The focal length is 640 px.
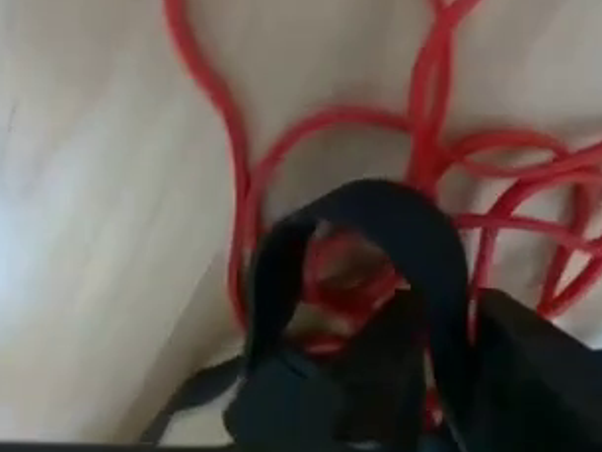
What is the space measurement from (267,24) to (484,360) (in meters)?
0.058

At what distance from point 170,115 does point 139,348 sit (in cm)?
5.5

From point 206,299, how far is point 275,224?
0.027 metres

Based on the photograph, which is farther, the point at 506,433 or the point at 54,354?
the point at 54,354

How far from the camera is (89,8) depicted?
0.292 ft

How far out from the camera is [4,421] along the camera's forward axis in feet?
0.487

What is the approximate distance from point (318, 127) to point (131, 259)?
4.4 centimetres

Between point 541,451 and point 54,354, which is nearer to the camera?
point 541,451

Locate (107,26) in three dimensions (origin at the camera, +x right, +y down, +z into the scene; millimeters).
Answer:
(-27, -28, 91)

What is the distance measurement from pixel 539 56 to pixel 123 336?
93 millimetres

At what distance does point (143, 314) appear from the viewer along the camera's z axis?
0.417 feet

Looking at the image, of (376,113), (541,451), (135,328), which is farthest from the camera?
(135,328)

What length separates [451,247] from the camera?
0.307 ft

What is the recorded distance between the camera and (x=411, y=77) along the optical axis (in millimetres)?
94

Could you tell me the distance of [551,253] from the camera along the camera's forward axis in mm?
113

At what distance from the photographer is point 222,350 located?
5.24 inches

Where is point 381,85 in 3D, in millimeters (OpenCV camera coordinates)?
(12, -21, 95)

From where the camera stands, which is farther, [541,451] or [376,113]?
[376,113]

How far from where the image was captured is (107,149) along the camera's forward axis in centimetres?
10.3

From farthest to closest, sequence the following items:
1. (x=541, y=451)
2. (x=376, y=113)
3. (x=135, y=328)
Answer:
(x=135, y=328)
(x=376, y=113)
(x=541, y=451)

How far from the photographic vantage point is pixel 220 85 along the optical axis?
9.5 centimetres

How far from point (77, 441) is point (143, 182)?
0.249 feet

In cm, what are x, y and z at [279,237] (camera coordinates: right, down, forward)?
(-0.3, 0.2, 10.5)
